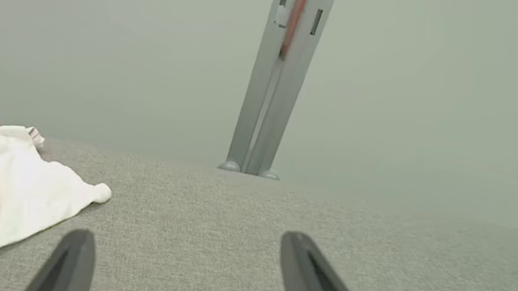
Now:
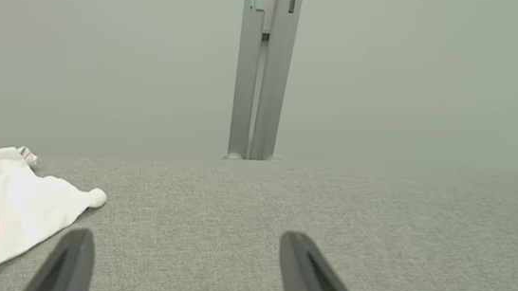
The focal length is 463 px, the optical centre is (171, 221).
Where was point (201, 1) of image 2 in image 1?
[227, 7]
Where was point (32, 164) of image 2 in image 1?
[39, 146]
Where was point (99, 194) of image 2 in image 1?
[104, 190]
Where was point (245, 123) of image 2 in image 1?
[247, 135]
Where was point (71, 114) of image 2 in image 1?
[78, 96]
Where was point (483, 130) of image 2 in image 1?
[474, 180]
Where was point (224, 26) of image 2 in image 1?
[245, 35]
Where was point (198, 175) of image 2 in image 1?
[203, 185]
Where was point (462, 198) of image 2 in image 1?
[453, 249]
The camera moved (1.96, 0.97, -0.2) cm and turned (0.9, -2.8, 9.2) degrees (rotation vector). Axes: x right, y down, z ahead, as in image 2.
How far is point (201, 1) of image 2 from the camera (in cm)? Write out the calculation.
Match in image 1: (227, 7)
Lens distortion: small
Corrected for the turn = (227, 7) rotated by (-0.9, 2.8, -9.2) degrees = (215, 7)
Parallax in x = 215 - 201 = 14 px
Pixels from centre = 215 - 171 = 44 px
Depth = (focal length * move right - pixels from centre * move ahead) / parallax = (463 * 1.96 - 44 * (-0.2)) / 14 = (907.48 - (-8.8)) / 14 = 916.28 / 14 = 65.4 cm
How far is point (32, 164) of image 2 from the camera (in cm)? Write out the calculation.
Match in image 1: (39, 146)
Lens distortion: small
Corrected for the turn = (39, 146) rotated by (-0.9, 2.8, -9.2) degrees = (54, 174)
Parallax in x = 54 - 32 = 22 px
Pixels from centre = 54 - 171 = -117 px
Depth = (focal length * move right - pixels from centre * move ahead) / parallax = (463 * 1.96 - (-117) * (-0.2)) / 22 = (907.48 - 23.4) / 22 = 884.08 / 22 = 40.2 cm
